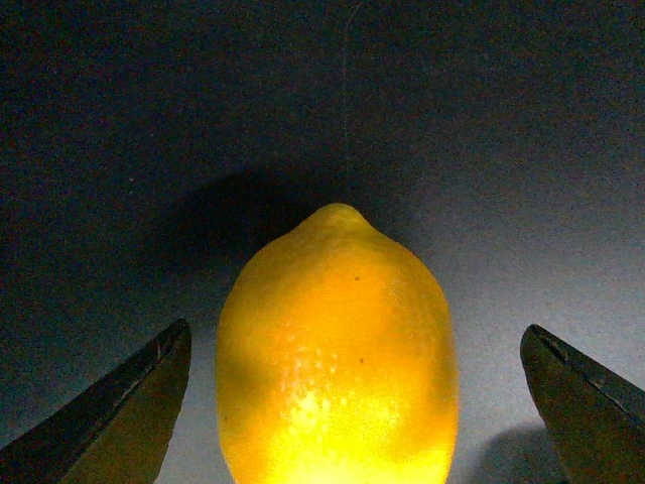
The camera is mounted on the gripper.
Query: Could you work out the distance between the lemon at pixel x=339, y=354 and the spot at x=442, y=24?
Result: 124 mm
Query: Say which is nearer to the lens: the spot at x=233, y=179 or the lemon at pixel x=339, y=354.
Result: the lemon at pixel x=339, y=354
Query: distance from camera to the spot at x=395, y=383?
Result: 81 mm
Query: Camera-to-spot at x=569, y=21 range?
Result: 143 mm
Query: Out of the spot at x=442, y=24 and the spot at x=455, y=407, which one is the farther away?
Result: the spot at x=442, y=24
